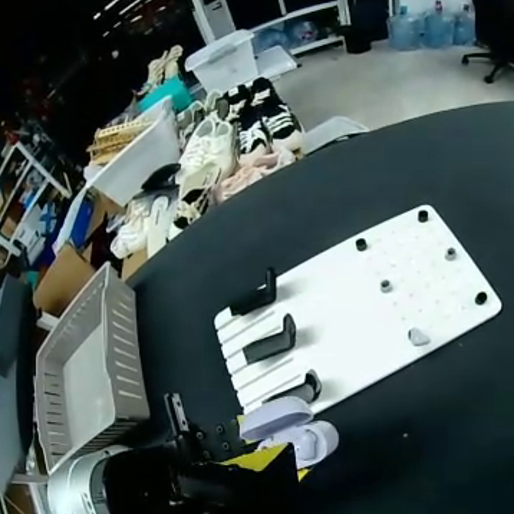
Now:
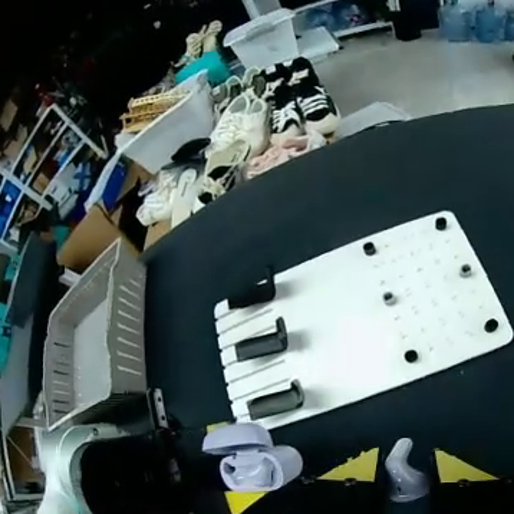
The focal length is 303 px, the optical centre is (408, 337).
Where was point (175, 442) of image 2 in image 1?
[201, 443]
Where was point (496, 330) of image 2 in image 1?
[485, 303]
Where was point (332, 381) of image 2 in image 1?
[343, 370]
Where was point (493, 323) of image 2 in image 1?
[482, 296]
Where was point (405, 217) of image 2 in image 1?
[390, 213]
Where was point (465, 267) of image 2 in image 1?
[450, 251]
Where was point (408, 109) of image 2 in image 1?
[365, 122]
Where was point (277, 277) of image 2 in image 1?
[278, 279]
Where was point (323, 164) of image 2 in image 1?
[303, 174]
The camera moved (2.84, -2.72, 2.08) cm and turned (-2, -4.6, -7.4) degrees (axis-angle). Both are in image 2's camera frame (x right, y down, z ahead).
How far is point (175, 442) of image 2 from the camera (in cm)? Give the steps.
In image 1: (201, 443)
Lens distortion: too large to triangulate
Depth ≈ 16.3 cm
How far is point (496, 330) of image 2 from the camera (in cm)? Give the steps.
In image 1: (485, 303)
Lens distortion: small
With the camera's turn undone = (485, 303) rotated by (2, 4.6, 7.4) degrees = (516, 303)
Shift in y = 303 - 330 = -27 px
Pixels from centre = 303 - 337 = -34 px
Depth = (focal length × move down - pixels from centre × move ahead) / shift = (303 × (-2.72) - (-34) × 2.08) / (-27) = (-824.16 - (-70.72)) / (-27) = -753.44 / (-27) = 27.9 cm
